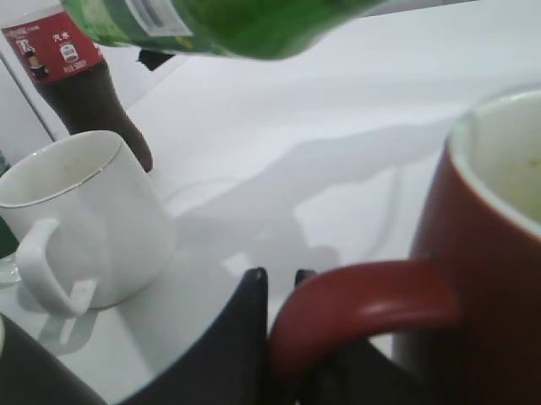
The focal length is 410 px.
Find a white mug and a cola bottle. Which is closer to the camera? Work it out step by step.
White mug: pixel (75, 219), depth ~ 23.4 cm
Cola bottle: pixel (75, 75), depth ~ 33.3 cm
Depths: 23.4 < 33.3
Closer: white mug
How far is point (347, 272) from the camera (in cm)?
7.4
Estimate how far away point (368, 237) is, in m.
0.264
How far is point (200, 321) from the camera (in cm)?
24.2
